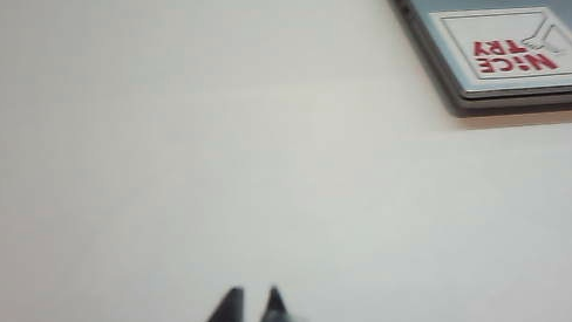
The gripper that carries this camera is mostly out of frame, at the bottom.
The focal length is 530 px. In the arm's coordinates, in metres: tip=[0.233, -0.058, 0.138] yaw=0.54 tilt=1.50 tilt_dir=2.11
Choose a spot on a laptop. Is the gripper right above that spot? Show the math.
Laptop: pixel (525, 22)
Where the gripper would land: below the picture
Gap right in the picture ≈ 0.161 m
Gap up in the picture ≈ 0.292 m
Picture right, in the arm's axes = (cos(yaw), sin(yaw)) = (cos(0.54), sin(0.54)) = (0.858, 0.514)
Picture up, in the arm's axes = (-sin(yaw), cos(yaw)) = (-0.514, 0.858)
Move = gap right × picture right + gap up × picture up = 0.161 × (0.858, 0.514) + 0.292 × (-0.514, 0.858) = (-0.012, 0.333) m
Target = tip + move = (0.233, -0.058) + (-0.012, 0.333) = (0.221, 0.275) m
Distance to move = √((-0.012)² + 0.333²) = 0.333 m
Lined up (within 0.02 m)? 0.333 ≥ 0.02, so no
